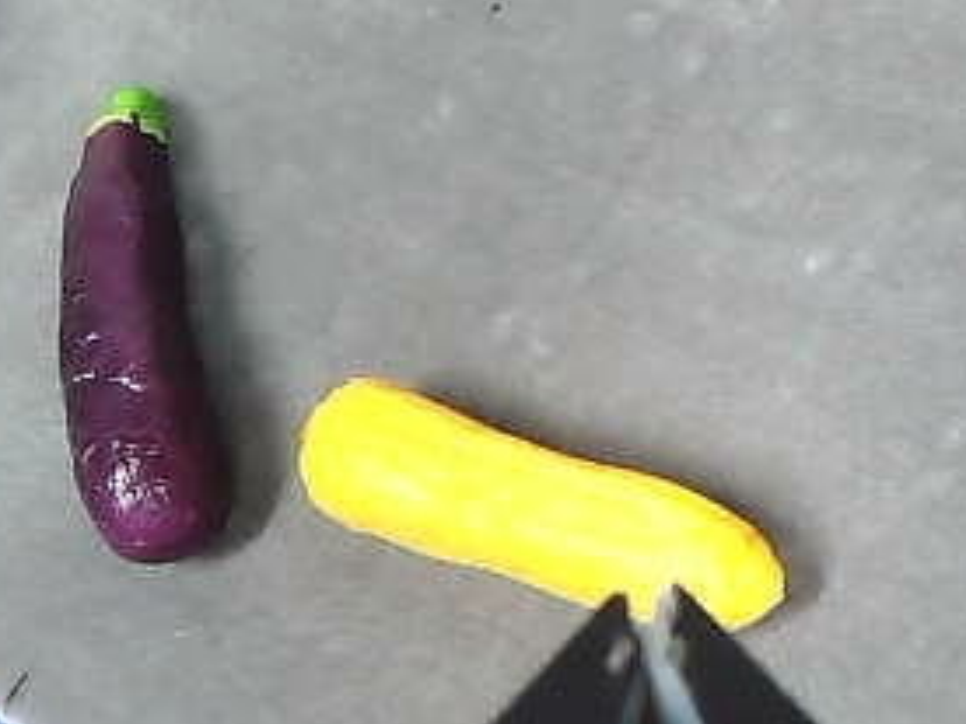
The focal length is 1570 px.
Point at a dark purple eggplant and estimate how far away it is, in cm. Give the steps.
Position in the image: (138, 403)
Endpoints: (62, 339), (186, 317)
Size in pixels = sqrt((186 - 62)**2 + (339 - 317)**2) = 126 px
Actual size ~ 3.4 cm
Distance from the camera = focal length * actual size / size in pixels = 1570 * 3.4 / 126 = 42.4 cm
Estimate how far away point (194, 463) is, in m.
0.43
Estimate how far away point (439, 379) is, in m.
0.45
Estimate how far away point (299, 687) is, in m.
0.42
